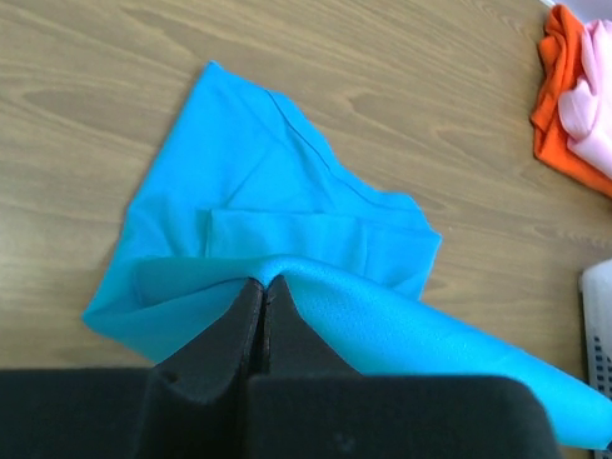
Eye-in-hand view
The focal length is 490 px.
- Tell me whether the surface at (525, 365) is closer to the camera than the surface at (376, 153). Reply YES or NO.
- YES
- What is the depth value of the surface at (502, 208)? Report lengths in cm. Tell me briefly.
- 52 cm.
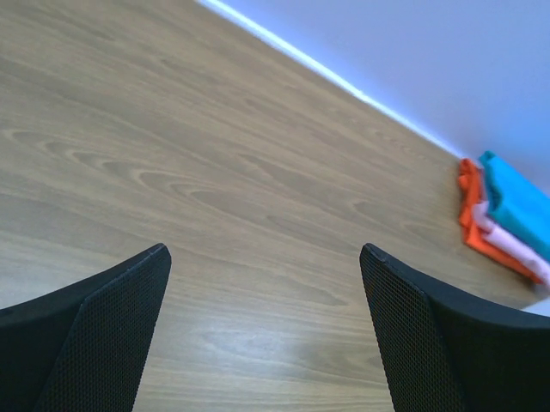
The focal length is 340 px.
- Tell me whether the surface at (185, 117) is closer to the camera than the surface at (434, 328). Reply YES or NO.
- NO
- What is the depth value of the surface at (252, 323)? Report lengths in cm. Tell me briefly.
- 35 cm.
